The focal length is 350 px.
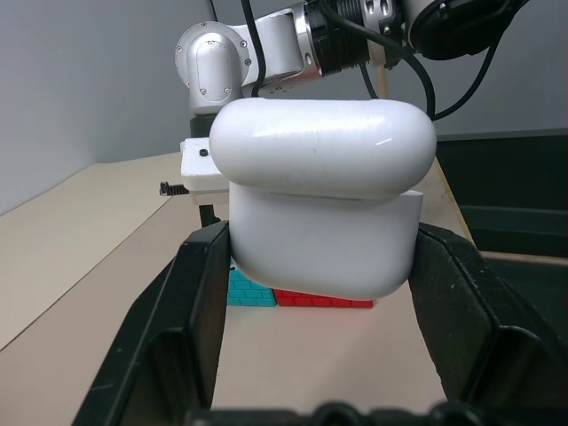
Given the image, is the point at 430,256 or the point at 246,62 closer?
the point at 430,256

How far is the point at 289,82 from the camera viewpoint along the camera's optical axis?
289mm

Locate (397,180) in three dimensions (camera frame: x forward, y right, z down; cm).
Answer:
(7.4, 2.4, -0.7)

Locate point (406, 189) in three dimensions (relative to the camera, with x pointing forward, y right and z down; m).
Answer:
(0.078, 0.027, -0.006)

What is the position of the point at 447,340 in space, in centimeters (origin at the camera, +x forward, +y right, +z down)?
(7.2, 3.4, 2.6)

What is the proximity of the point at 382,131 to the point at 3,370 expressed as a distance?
1.127ft

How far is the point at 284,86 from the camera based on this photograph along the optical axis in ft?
0.970

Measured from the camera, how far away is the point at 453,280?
0.070 metres

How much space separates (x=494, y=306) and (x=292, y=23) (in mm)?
267

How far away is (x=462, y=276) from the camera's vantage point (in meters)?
0.067

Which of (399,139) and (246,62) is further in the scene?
(246,62)

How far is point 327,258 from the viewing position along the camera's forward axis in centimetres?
9.1

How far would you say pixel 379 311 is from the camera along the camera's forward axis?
0.771ft

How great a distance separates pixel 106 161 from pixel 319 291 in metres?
0.974

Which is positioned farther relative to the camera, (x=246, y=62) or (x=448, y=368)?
(x=246, y=62)

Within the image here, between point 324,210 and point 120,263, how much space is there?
0.361 meters

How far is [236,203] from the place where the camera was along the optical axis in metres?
0.094

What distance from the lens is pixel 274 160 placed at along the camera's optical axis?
78 millimetres

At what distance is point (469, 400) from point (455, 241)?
0.032m

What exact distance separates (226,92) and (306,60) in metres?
0.068

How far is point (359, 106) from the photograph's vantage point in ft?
0.251
